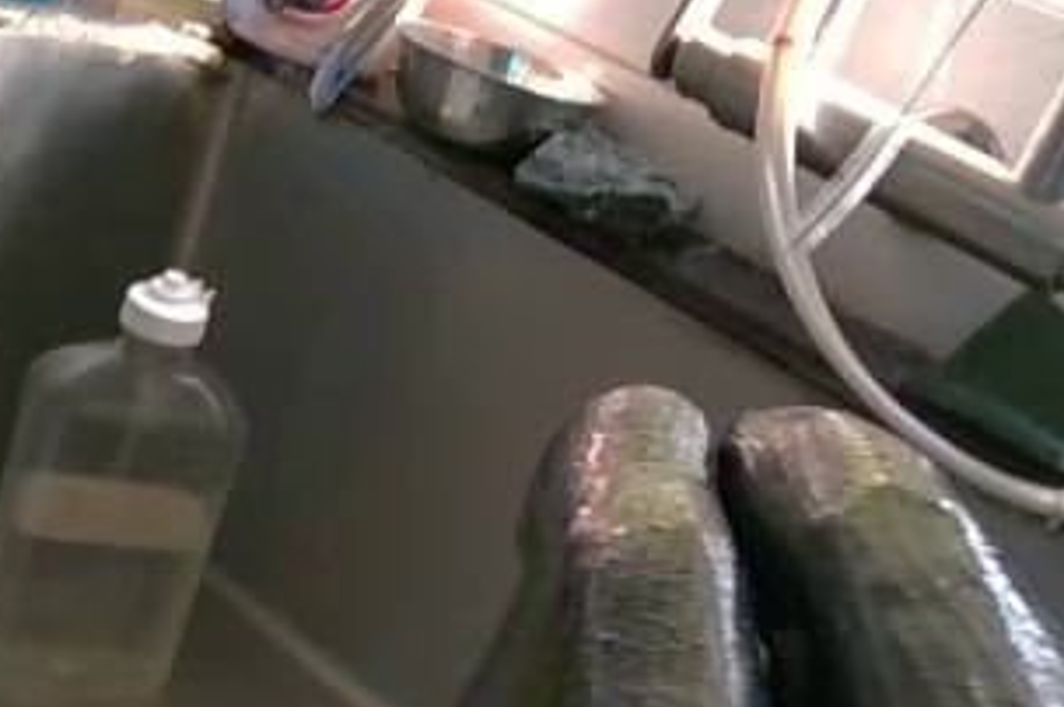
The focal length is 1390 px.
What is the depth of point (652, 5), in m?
0.538
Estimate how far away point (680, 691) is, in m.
0.061
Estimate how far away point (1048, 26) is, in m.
0.446
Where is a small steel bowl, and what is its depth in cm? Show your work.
Location: (488, 96)
Edges: (396, 68), (570, 121)
Apparent size = √((570 - 396)² + (121 - 68)²) = 182 px
True size ≈ 7.4 cm
Depth = focal length · true size / apparent size = 1390 · 7.4 / 182 = 56.5 cm
